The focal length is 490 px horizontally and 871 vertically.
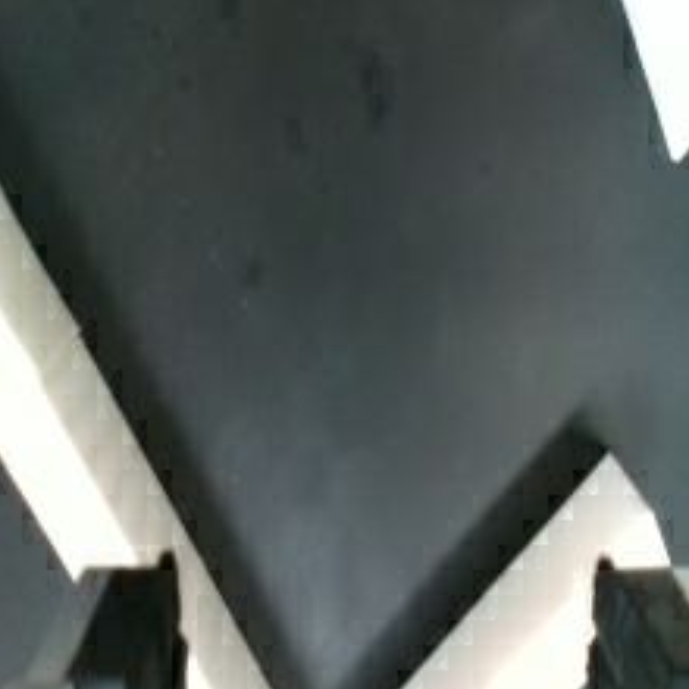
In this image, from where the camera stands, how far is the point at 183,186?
0.600ft

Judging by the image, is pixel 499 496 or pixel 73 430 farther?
pixel 499 496

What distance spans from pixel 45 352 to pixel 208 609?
81mm

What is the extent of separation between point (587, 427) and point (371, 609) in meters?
0.10

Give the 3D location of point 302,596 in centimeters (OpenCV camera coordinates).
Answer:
(-1.8, 6.1, 21.3)

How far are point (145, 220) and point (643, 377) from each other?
199 mm

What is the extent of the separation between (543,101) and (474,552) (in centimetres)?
10.7

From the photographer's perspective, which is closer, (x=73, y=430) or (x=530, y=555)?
(x=73, y=430)

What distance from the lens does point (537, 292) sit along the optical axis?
0.635 feet

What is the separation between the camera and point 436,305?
193mm

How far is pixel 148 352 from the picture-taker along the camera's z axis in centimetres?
19.3

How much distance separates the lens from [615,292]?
0.20 metres

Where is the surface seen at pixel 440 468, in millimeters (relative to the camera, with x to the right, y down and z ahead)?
(40, 29, 205)

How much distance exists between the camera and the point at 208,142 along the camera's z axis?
181 mm

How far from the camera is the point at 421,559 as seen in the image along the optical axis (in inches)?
8.34

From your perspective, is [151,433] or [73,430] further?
[151,433]

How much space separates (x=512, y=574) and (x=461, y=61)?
0.12m

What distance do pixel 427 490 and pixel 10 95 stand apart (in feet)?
0.58

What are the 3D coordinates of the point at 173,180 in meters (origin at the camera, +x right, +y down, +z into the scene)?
(-0.062, -0.034, 0.182)

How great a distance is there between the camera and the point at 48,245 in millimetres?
185

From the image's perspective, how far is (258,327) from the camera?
0.632 feet
